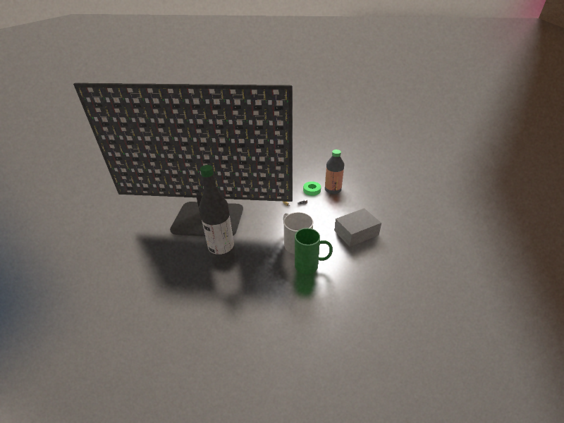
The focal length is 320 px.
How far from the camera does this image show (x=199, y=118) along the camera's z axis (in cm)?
87.6

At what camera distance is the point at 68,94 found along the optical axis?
2156 millimetres

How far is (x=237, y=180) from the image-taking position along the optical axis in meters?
0.989

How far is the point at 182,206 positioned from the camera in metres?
1.153

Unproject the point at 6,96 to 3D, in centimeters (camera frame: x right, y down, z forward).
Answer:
(-183.5, -76.8, 215.9)

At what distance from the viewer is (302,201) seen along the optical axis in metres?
1.157

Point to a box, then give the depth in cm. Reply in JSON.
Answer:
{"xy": [357, 227], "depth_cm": 98.2}

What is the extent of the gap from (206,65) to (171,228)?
203.7 cm

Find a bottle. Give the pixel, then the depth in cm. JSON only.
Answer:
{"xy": [334, 173], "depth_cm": 115.5}

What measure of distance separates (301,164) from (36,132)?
1416mm

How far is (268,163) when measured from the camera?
94.1 cm

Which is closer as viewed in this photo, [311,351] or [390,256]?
[311,351]

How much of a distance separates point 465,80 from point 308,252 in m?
2.087

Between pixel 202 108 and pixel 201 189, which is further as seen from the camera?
pixel 201 189

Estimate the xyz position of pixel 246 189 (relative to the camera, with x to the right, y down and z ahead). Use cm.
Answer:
(-11.1, -6.9, 100.7)

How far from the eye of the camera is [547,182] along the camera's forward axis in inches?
48.92

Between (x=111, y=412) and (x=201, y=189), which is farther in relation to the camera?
(x=201, y=189)

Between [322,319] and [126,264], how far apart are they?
1.937ft

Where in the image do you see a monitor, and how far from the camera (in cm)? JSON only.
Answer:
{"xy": [191, 136], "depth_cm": 91.2}

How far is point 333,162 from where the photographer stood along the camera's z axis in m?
1.141
